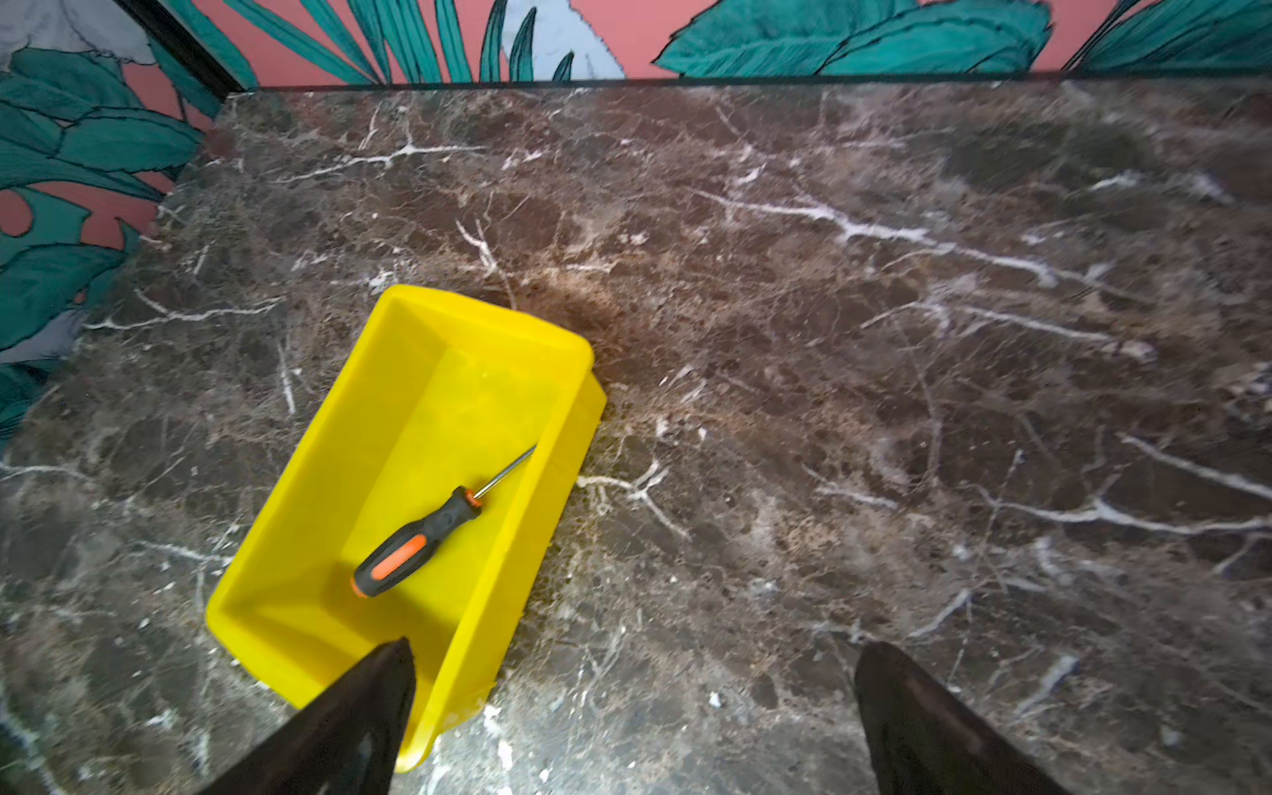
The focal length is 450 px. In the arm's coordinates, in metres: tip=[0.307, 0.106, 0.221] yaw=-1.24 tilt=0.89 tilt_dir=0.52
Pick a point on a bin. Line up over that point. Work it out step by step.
Bin: pixel (481, 306)
Going straight down, the gripper lands at: (701, 627)
Offset right in the picture: about -0.132 m
Offset up in the picture: about 0.192 m
Picture right, in the arm's axes = (cos(yaw), sin(yaw)) = (cos(-1.24), sin(-1.24)) = (0.325, -0.946)
Picture up, in the arm's axes = (-sin(yaw), cos(yaw)) = (0.946, 0.325)
Move = offset right * picture right + offset up * picture up = -0.132 * (0.325, -0.946) + 0.192 * (0.946, 0.325) = (0.139, 0.187) m
Target = tip + move = (0.307, 0.106) + (0.139, 0.187) = (0.446, 0.293) m
Distance to move = sqrt(0.139^2 + 0.187^2) = 0.233 m
Lined up to begin with (within 0.02 m)? 0.233 >= 0.02, so no
